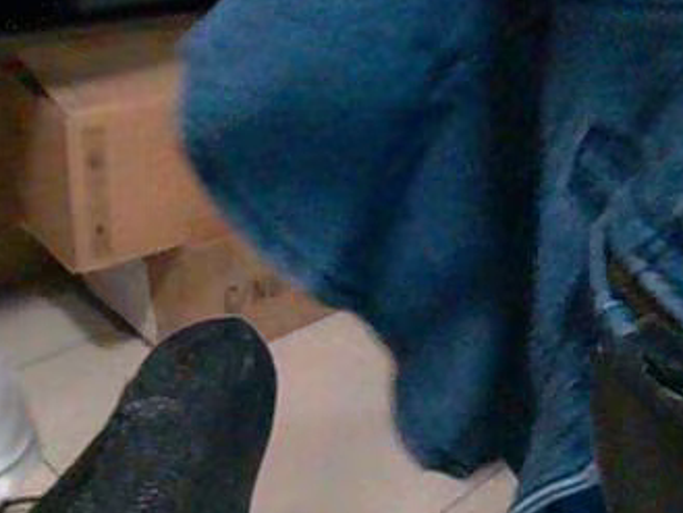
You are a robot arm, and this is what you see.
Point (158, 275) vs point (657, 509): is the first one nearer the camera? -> no
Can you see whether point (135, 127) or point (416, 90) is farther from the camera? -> point (135, 127)
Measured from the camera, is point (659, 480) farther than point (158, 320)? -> no
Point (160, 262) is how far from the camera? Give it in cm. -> 109.3
